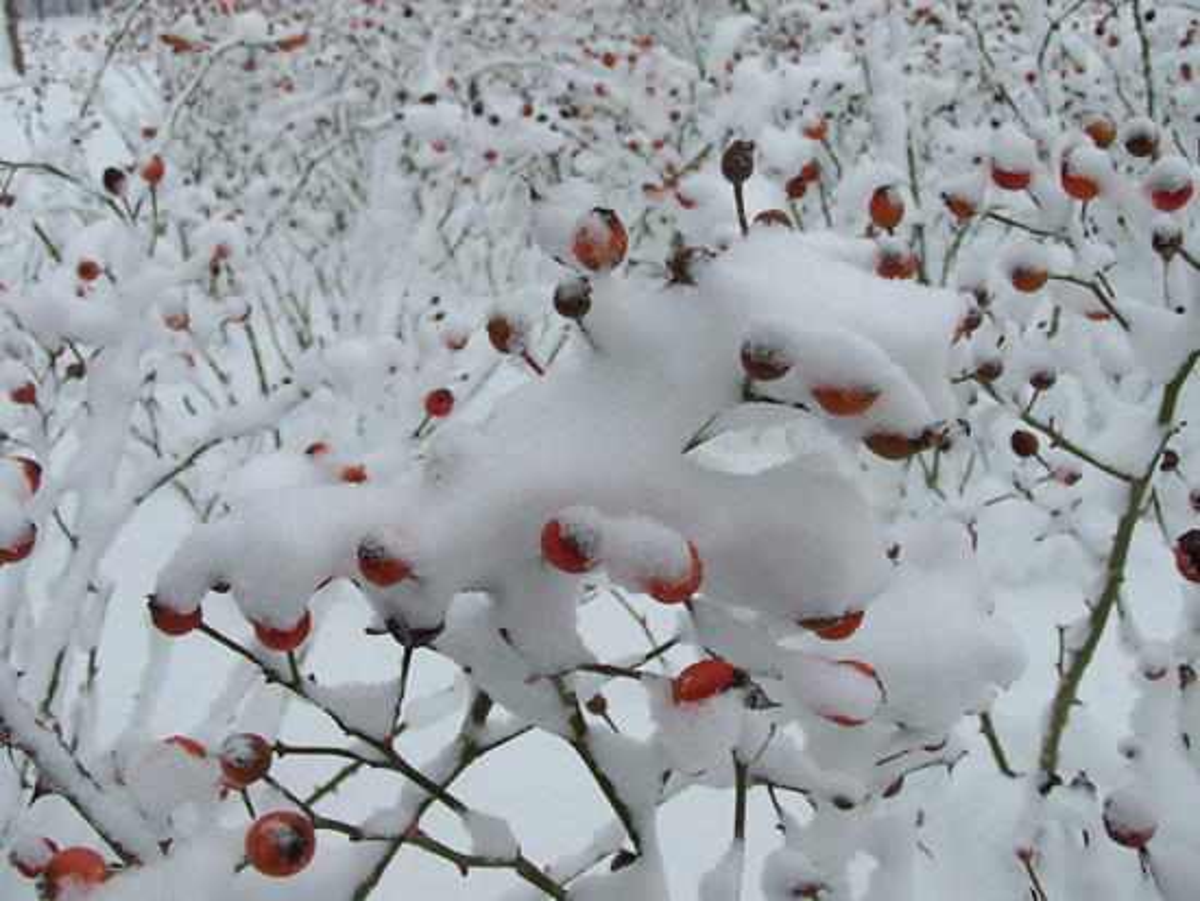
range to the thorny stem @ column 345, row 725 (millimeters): 257
